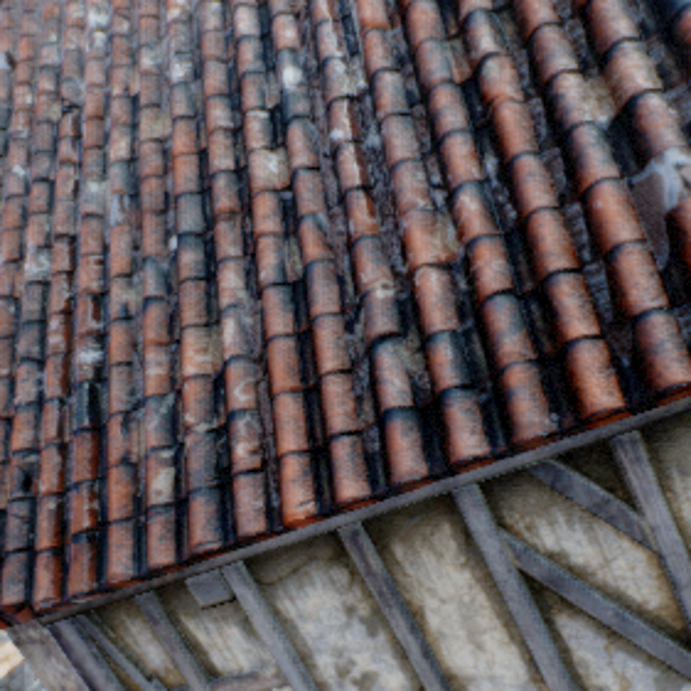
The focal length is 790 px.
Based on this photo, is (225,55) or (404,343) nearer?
(404,343)

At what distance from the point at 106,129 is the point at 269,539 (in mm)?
2387

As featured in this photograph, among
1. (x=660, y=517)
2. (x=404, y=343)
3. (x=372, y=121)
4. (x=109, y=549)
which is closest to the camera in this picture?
(x=660, y=517)

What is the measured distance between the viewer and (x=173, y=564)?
8.35ft

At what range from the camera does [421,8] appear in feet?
9.88

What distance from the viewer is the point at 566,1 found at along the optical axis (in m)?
2.73

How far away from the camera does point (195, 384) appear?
2808 millimetres

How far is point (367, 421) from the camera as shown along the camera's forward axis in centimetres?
241

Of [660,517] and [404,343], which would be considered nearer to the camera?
[660,517]

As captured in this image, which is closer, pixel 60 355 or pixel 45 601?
pixel 45 601

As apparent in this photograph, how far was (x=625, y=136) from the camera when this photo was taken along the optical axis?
2.38 meters

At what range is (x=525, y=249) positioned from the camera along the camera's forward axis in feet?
7.84

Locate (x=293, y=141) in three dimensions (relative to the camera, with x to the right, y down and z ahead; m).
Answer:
(-0.20, -0.75, 3.08)

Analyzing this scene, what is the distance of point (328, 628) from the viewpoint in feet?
8.72

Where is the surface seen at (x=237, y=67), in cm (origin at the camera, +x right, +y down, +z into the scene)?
(-47, -117, 355)

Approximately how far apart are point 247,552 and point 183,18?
8.69 feet

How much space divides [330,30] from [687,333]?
1.95 metres

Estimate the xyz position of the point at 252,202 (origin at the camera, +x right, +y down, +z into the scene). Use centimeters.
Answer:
(-36, -52, 308)

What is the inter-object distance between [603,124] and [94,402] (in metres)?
2.07

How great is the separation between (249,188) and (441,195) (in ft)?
2.82

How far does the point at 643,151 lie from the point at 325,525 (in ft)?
4.70

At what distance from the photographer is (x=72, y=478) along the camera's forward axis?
3.01 metres

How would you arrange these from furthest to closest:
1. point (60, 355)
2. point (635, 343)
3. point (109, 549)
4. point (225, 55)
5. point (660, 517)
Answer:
point (225, 55)
point (60, 355)
point (109, 549)
point (660, 517)
point (635, 343)
